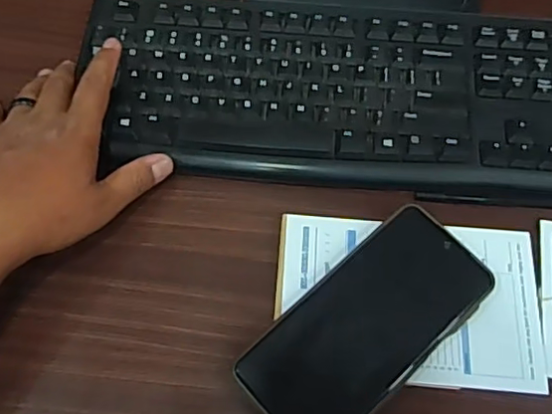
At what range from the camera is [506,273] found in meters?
0.391

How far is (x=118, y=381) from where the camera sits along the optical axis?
1.180ft

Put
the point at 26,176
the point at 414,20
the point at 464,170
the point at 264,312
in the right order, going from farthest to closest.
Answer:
the point at 414,20 → the point at 464,170 → the point at 264,312 → the point at 26,176

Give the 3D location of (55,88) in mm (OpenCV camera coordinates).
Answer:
(-153, -82, 405)

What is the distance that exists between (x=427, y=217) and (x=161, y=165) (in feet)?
0.598

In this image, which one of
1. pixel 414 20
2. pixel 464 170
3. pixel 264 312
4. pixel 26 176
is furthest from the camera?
pixel 414 20

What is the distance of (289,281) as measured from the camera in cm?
38.5

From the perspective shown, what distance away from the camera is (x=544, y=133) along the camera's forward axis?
423 millimetres

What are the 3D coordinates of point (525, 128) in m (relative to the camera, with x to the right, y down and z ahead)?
(0.176, -0.055, 0.425)

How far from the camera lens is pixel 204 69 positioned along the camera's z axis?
1.439ft

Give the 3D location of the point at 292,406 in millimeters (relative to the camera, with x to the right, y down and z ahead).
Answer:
(10, 117, 343)

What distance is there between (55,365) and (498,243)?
11.73 inches

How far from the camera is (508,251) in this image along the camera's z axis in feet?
1.307

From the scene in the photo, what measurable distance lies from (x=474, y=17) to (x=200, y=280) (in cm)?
29.1

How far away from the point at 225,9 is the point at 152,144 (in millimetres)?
130

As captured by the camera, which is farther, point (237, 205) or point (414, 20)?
point (414, 20)

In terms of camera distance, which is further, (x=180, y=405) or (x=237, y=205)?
(x=237, y=205)

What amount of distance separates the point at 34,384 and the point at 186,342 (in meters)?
0.096

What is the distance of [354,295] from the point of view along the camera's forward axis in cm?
37.2

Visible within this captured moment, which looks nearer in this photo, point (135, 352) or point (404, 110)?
point (135, 352)

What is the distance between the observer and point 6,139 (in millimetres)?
361

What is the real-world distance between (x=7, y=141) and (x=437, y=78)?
30.0 cm

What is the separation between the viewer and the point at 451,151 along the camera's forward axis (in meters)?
0.417
